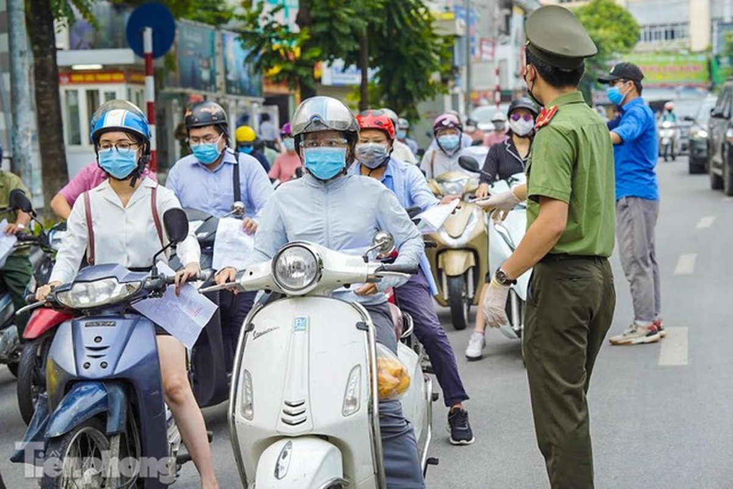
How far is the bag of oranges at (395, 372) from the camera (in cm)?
746.8
